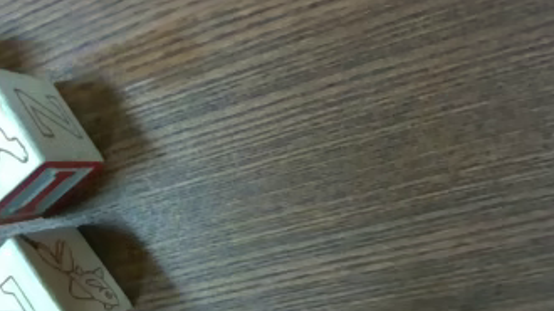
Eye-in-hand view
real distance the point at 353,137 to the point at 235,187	1.3 inches.
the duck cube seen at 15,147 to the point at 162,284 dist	2.2 inches.
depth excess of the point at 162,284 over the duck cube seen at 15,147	0.9 inches.
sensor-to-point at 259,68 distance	5.8 inches.
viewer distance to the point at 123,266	6.0 inches.
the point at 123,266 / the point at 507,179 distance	4.1 inches.
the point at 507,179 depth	5.2 inches.
